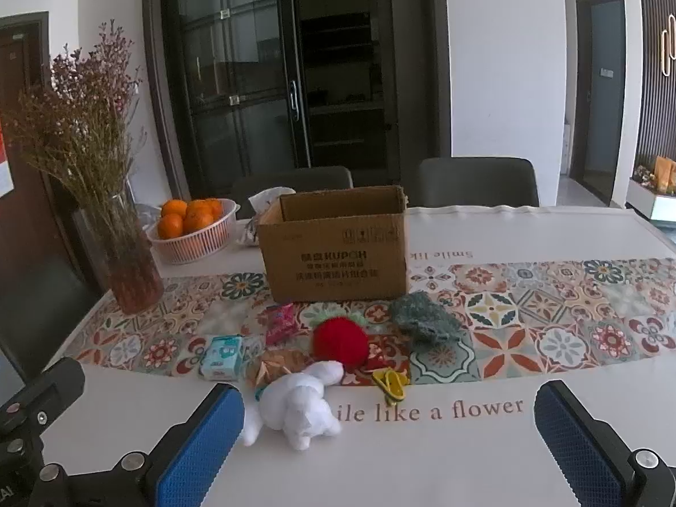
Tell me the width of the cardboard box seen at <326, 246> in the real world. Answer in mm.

232 millimeters

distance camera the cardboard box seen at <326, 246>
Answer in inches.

21.2 inches

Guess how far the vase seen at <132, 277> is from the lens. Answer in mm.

581 millimeters

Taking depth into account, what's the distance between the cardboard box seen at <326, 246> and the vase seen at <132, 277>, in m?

0.429 meters

